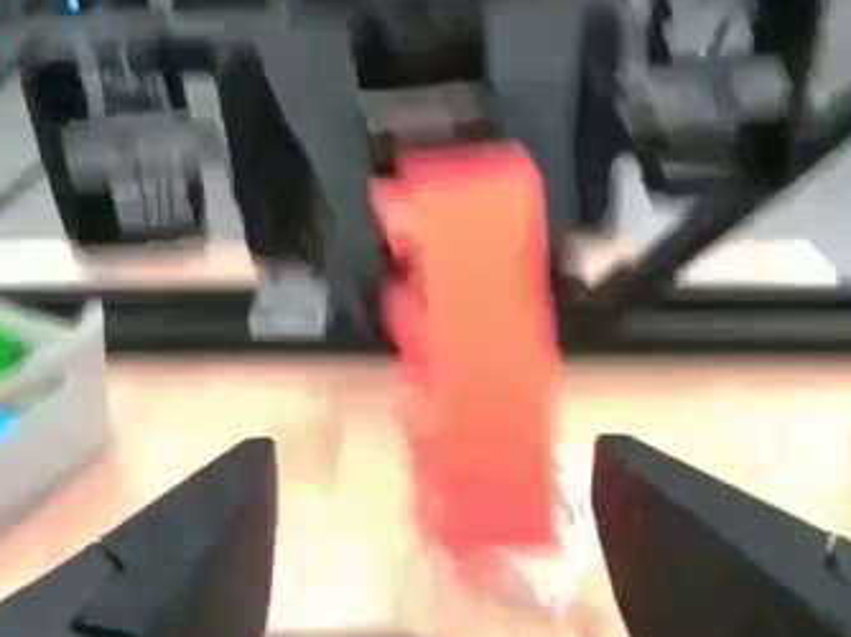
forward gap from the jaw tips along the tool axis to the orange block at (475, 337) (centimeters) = 3
